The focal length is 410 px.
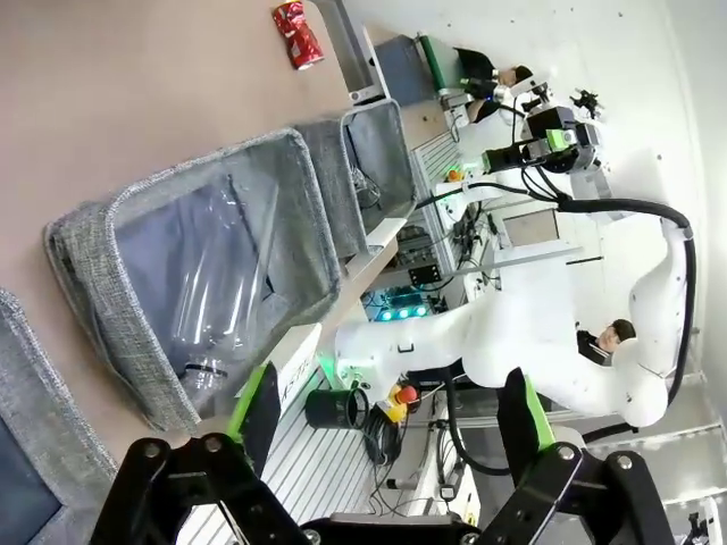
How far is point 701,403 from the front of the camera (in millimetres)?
2554

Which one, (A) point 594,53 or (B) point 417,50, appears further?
(A) point 594,53

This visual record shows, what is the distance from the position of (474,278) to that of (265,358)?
1.86 m

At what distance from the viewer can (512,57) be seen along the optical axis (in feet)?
9.15

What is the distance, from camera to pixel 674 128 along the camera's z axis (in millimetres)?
2514

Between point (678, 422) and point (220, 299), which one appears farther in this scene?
point (678, 422)

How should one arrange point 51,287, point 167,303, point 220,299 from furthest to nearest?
1. point 220,299
2. point 167,303
3. point 51,287

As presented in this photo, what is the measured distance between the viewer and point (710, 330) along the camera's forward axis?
115.69 inches

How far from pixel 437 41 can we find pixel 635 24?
199.0 cm

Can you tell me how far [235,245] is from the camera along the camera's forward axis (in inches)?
18.98

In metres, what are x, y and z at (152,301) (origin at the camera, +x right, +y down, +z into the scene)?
(-0.206, 0.022, 0.368)

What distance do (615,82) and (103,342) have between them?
355.2cm

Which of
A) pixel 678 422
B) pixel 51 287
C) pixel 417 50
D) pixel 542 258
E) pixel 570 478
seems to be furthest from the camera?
pixel 678 422

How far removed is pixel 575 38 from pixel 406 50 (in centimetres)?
199.5

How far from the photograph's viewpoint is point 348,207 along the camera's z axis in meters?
0.59

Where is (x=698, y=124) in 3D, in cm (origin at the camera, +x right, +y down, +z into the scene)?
(272.8, -125.8, 238.3)

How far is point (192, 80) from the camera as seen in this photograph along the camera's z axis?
449 millimetres

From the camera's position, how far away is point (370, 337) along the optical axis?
0.87 m

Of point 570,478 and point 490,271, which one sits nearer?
point 570,478

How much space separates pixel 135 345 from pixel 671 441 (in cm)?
357.8

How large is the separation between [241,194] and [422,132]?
5.442 ft

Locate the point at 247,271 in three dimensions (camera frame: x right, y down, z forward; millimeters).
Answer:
(-143, -8, 494)

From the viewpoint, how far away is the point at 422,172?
1838mm
